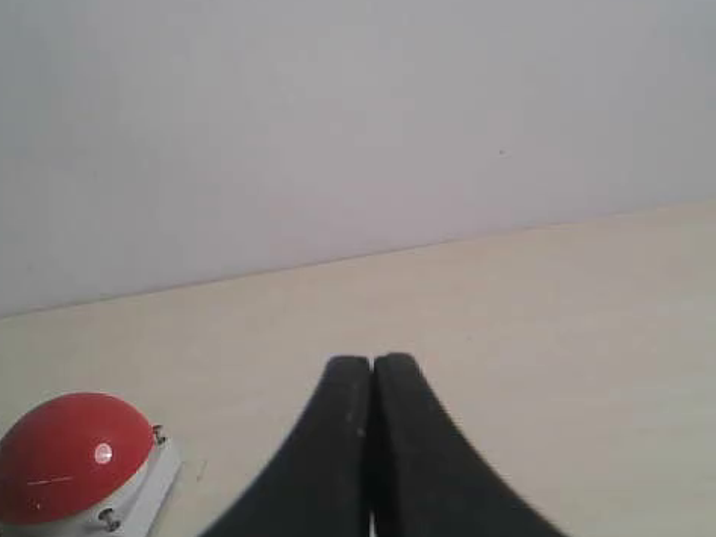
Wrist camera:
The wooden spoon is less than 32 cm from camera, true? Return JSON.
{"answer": null}
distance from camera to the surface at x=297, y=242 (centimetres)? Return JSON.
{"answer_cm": 71.2}
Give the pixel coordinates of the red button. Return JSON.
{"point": [68, 456]}
